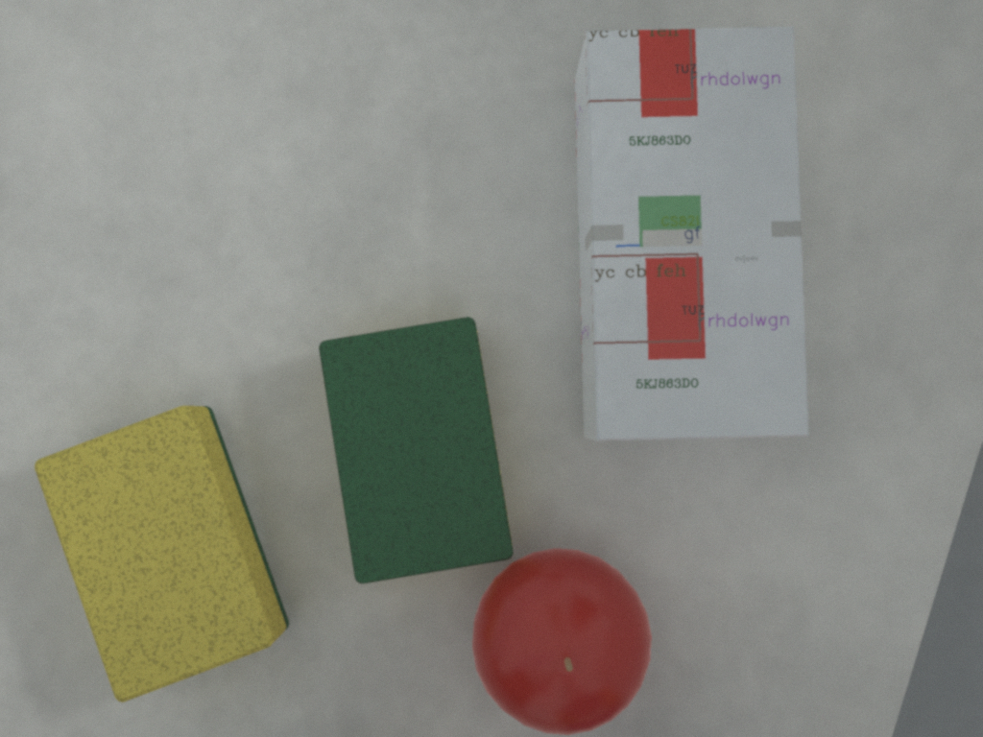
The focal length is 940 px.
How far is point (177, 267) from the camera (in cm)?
44.6
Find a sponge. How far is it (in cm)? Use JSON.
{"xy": [162, 550], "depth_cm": 40.5}
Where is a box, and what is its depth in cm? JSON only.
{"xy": [690, 235], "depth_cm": 38.6}
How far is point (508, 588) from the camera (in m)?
0.386
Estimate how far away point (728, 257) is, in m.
0.385
